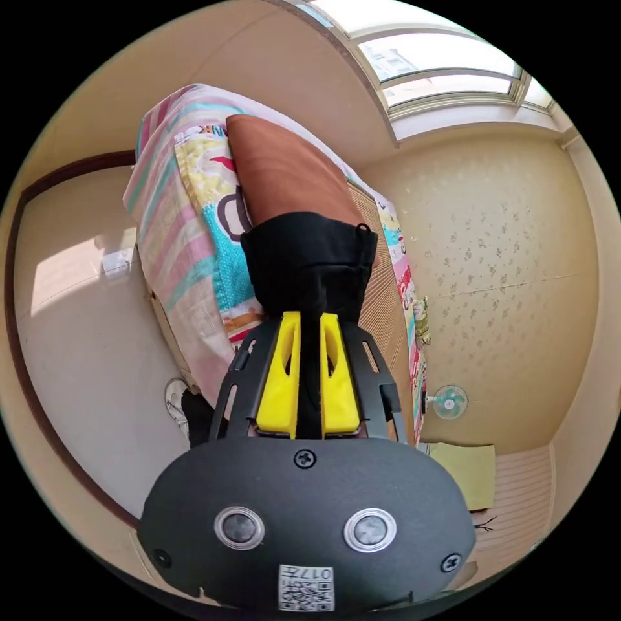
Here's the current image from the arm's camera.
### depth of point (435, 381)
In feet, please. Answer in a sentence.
The range from the camera to point (435, 381) is 6.3 ft.

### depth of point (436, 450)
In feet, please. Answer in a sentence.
The range from the camera to point (436, 450) is 6.4 ft.

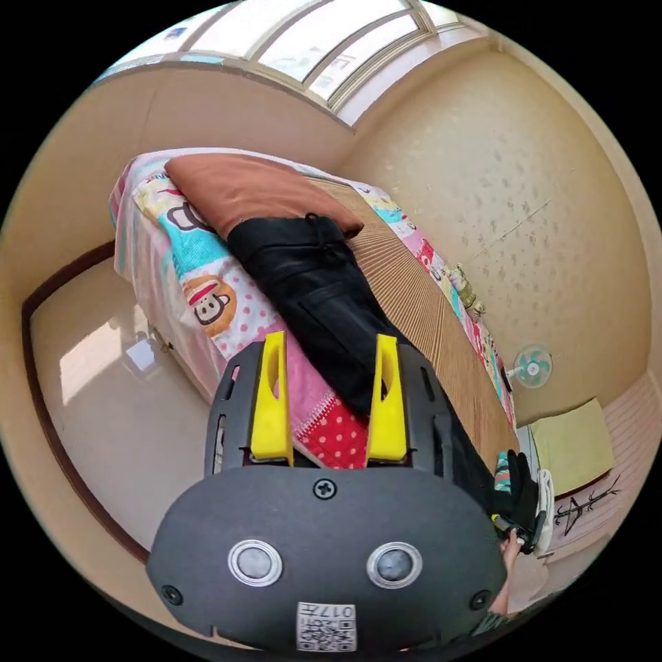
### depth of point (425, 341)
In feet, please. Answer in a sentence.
The range from the camera to point (425, 341) is 1.9 ft.

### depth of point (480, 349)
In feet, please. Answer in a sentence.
The range from the camera to point (480, 349) is 3.9 ft.

